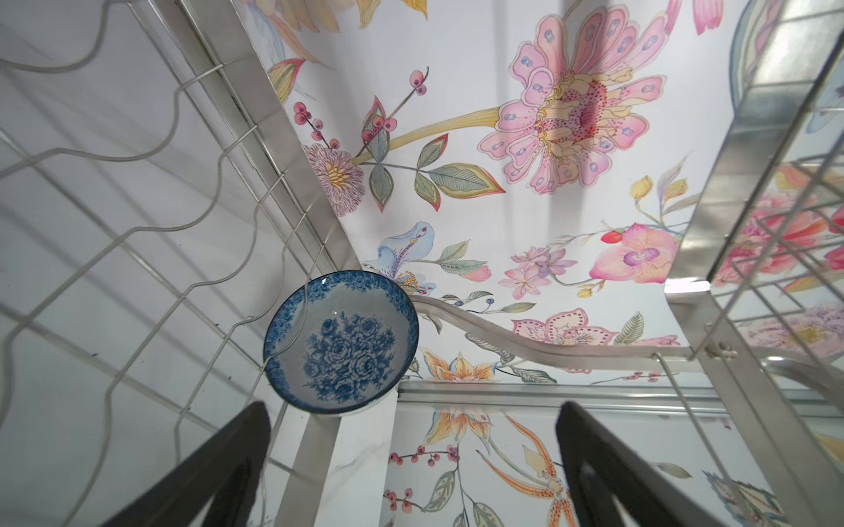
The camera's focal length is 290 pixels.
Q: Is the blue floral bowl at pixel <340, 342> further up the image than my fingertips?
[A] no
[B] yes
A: B
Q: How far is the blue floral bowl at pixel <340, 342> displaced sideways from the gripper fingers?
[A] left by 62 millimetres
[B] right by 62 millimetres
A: A
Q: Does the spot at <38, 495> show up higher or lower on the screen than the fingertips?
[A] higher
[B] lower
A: B
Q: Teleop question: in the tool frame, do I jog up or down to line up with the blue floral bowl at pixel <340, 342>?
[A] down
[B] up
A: A
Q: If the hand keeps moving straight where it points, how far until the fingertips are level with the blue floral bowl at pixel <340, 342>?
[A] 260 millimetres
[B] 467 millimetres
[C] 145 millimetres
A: C
